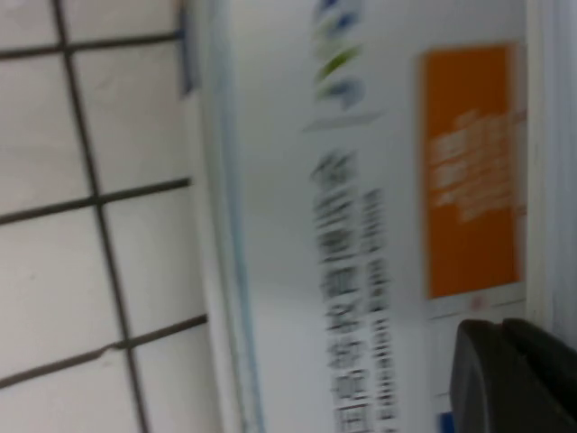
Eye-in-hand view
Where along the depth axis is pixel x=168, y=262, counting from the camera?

0.178 m from the camera.

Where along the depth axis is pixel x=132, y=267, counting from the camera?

0.174 m from the camera.

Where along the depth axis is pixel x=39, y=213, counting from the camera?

0.164 m from the camera.

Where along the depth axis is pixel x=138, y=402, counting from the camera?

0.172 m from the camera.

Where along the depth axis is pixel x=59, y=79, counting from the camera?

0.168 m from the camera.

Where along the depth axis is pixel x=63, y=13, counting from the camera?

0.169 m from the camera.

